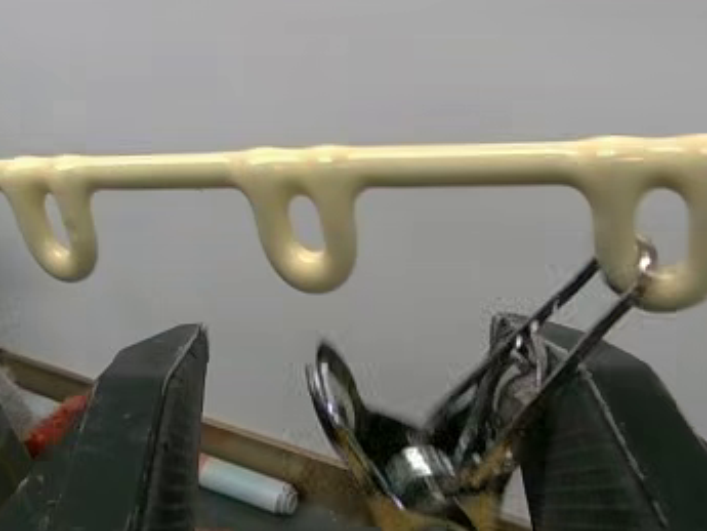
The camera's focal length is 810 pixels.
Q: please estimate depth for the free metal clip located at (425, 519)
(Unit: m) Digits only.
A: 0.098
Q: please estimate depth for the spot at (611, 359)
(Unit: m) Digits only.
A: 0.087
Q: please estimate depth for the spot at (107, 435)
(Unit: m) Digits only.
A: 0.073
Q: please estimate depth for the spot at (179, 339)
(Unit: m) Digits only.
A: 0.095
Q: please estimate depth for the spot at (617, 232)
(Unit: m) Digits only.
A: 0.094
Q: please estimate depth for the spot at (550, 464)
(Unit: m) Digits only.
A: 0.087
